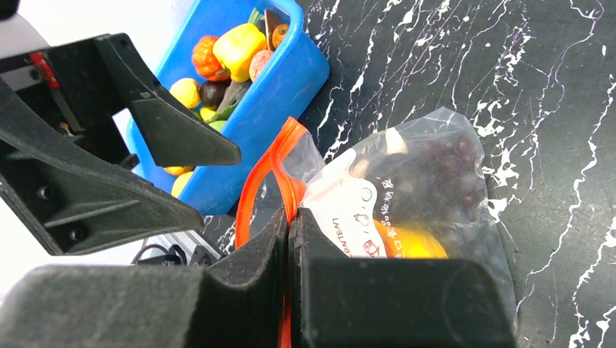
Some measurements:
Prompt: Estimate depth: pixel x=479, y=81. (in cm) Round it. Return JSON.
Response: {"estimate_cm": 36}

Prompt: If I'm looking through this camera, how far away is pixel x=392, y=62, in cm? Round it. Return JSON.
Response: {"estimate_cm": 43}

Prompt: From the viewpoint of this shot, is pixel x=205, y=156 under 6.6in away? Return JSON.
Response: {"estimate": false}

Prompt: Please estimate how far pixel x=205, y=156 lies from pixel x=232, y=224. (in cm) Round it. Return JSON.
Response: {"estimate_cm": 35}

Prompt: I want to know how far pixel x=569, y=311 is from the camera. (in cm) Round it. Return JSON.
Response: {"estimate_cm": 27}

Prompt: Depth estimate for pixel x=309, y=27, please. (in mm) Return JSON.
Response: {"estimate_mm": 553}

